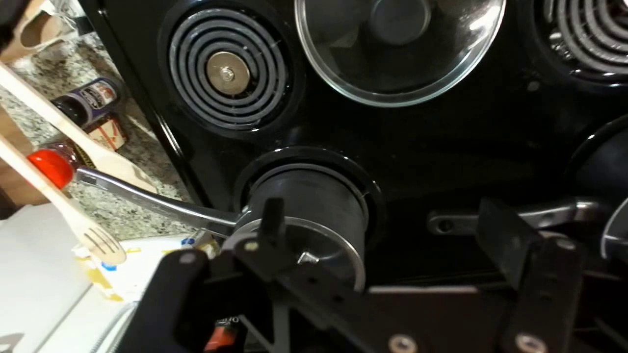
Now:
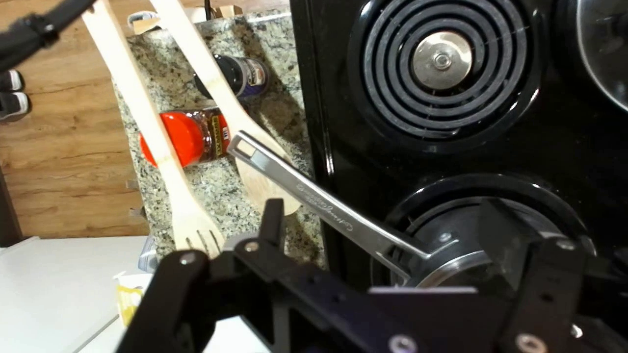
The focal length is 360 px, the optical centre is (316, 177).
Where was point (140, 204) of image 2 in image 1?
hidden
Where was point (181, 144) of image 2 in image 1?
[52, 174]
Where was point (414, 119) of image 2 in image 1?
[225, 118]
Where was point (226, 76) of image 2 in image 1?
[68, 115]
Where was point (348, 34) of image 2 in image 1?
[156, 59]
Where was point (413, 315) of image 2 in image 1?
on the gripper
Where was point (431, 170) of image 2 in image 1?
[252, 150]
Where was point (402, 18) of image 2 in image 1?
[188, 45]
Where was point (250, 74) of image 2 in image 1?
[95, 101]
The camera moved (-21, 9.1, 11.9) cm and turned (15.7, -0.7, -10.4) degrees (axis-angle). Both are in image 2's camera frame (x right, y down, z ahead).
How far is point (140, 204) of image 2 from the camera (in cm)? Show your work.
Match in image 1: hidden, so can't triangulate
Depth ≈ 160.9 cm
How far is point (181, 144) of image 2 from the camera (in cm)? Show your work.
Match in image 1: (52, 174)
Lens distortion: small
Without the rotation = (52, 174) rotated by (-15.7, 0.7, 10.4) degrees = (50, 225)
Parallax in x = 50 - 181 = -131 px
Pixels from centre = 50 - 316 = -266 px
Depth = (focal length · move right - pixels from centre · move ahead) / parallax = (360 · (-21) - (-266) · 11.9) / (-131) = (-7560 - (-3165.4)) / (-131) = -4394.6 / (-131) = 33.5 cm
